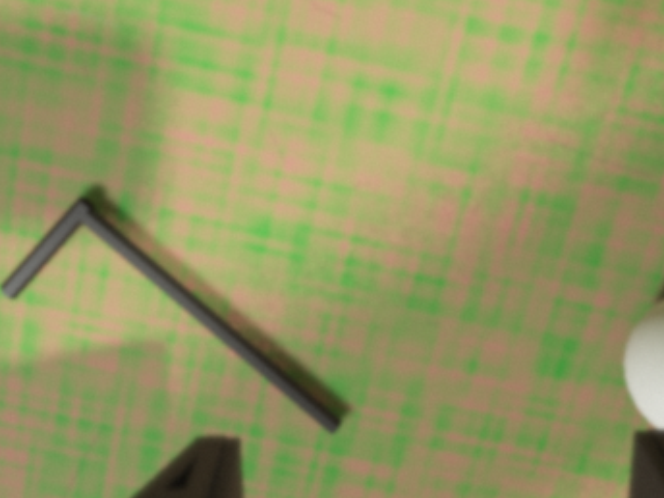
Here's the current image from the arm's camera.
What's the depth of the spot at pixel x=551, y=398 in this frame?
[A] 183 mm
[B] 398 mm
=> A
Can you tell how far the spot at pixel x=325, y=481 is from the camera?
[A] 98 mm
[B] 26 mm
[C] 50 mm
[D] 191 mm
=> D
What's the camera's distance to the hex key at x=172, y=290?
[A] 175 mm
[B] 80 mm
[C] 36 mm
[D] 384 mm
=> A
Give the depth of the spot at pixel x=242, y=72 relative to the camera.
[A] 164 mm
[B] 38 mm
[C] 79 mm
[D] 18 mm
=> A
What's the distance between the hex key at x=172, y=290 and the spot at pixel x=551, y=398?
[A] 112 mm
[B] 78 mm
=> B
